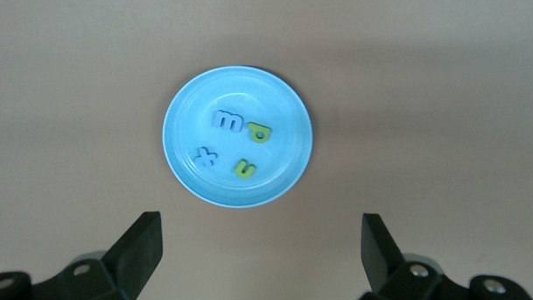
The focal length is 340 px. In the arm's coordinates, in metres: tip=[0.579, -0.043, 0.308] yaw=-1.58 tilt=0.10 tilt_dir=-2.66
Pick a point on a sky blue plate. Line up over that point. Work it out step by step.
Sky blue plate: at (284, 113)
Going straight down, the gripper lands at: (264, 108)
Error right in the picture ≈ 0.027 m
Error up in the picture ≈ -0.007 m
Picture right, in the arm's axes = (cos(yaw), sin(yaw)) = (cos(-1.58), sin(-1.58)) = (-0.009, -1.000)
Picture up, in the arm's axes = (-sin(yaw), cos(yaw)) = (1.000, -0.009)
Move = error right × picture right + error up × picture up = 0.027 × (-0.009, -1.000) + (-0.007) × (1.000, -0.009) = (-0.007, -0.027) m
New position = tip + move = (0.579, -0.043) + (-0.007, -0.027) = (0.572, -0.070) m
Distance to move = √((-0.007)² + (-0.027)²) = 0.028 m
Lined up to begin with (within 0.02 m)? 0.028 ≥ 0.02, so no
